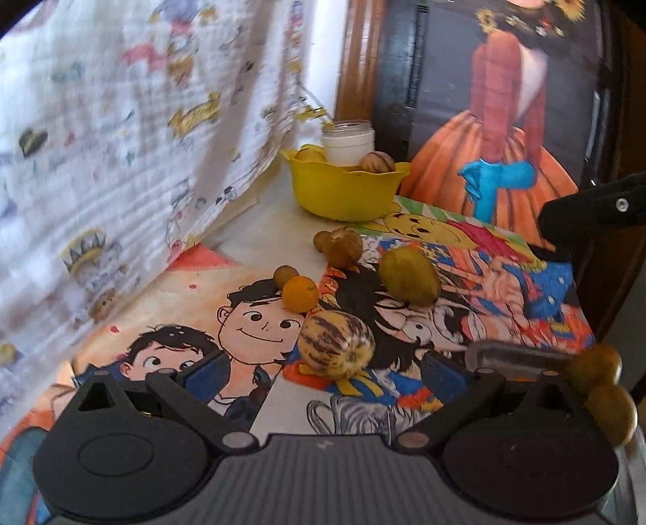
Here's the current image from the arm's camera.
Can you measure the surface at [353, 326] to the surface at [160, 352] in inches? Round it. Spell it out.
six inches
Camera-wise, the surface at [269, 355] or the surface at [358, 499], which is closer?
the surface at [358, 499]
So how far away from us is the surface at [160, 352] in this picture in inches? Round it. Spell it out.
eight inches
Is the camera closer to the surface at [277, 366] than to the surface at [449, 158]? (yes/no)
yes
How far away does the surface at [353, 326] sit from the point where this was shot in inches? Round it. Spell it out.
eight inches
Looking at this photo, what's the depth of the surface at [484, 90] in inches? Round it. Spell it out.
twenty-four inches
